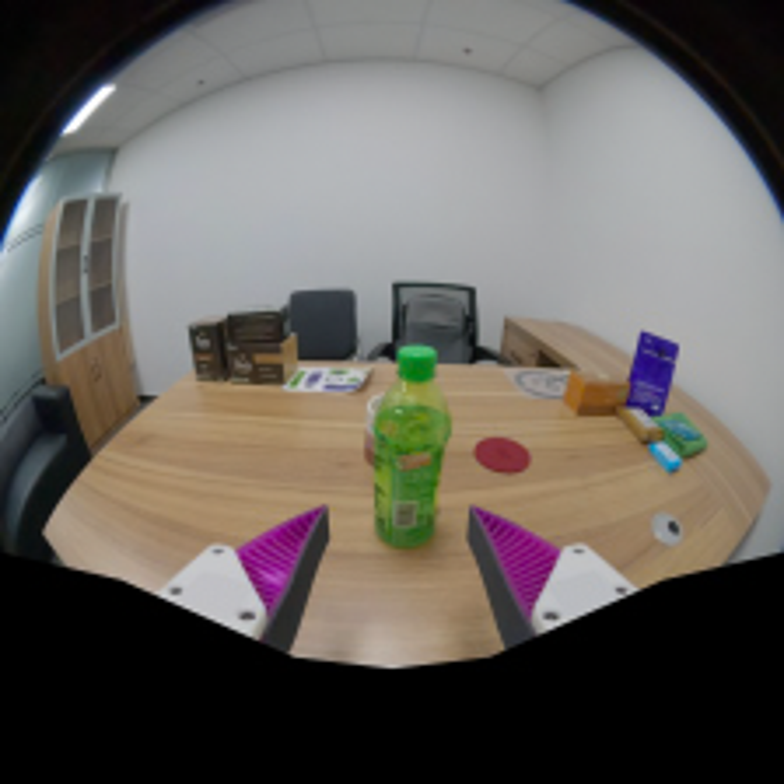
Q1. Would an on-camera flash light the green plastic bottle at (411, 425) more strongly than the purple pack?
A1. Yes.

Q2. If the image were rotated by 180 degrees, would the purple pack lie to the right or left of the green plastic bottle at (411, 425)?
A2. Left.

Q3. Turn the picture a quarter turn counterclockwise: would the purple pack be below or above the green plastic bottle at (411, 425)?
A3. Above.

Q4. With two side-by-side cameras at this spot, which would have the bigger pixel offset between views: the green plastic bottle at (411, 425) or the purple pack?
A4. The green plastic bottle.

